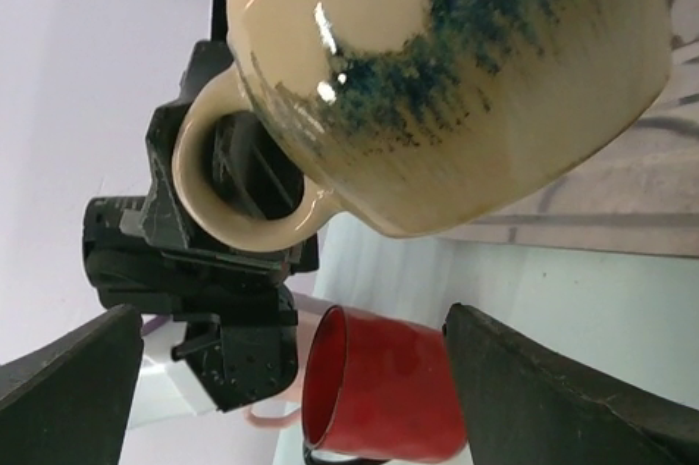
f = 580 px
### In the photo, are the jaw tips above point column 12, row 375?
Yes.

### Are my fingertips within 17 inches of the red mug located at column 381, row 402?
Yes.

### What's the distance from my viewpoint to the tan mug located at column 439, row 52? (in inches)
Somewhere near 4.1 inches.

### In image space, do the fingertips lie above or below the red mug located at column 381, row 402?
In the image, the fingertips are above the red mug located at column 381, row 402.

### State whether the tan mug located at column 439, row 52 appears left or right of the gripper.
I'd say right.

